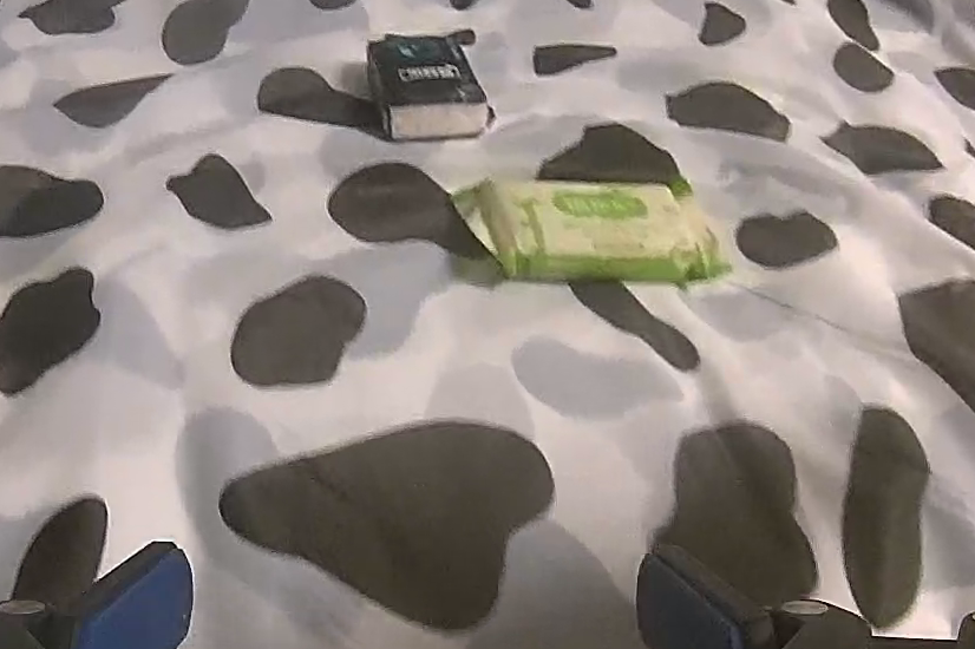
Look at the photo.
**Question:** If a banner gradually covered the image from the top down, which of the small dark tissue pack at (x=425, y=87) or the green wipes pack at (x=588, y=247) would be hidden first?
**Answer:** The small dark tissue pack.

**Question:** Of the two ends of the x-interval covering the green wipes pack at (x=588, y=247) and the small dark tissue pack at (x=425, y=87), which, right or left, is set by the small dark tissue pack at (x=425, y=87)?
**Answer:** Left.

